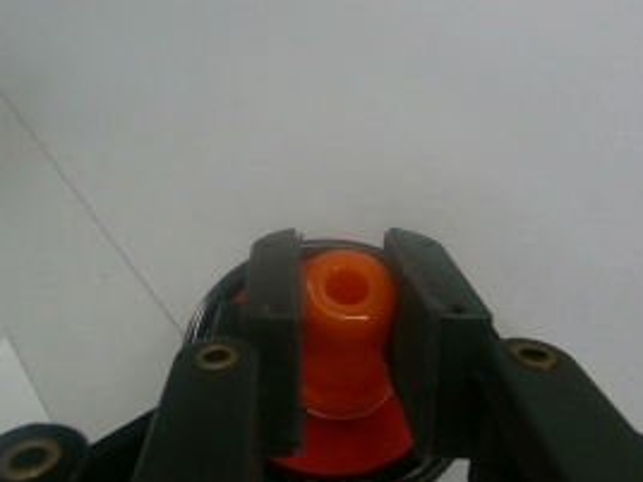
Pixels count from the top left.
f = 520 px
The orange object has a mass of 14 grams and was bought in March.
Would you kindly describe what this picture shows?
A dark gripper has its two jaws on either side of a glossy orange knob-like object above a red, dark-rimmed round item, on a pale surface with a thin line across it.
Not the pixel distance, the real one: how far is point (241, 109) from the spot located at (341, 320) (inches)?
5.3 in
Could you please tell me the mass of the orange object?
14 grams
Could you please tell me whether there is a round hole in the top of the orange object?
Yes, there is.
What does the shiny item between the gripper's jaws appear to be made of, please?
Apparently glossy plastic
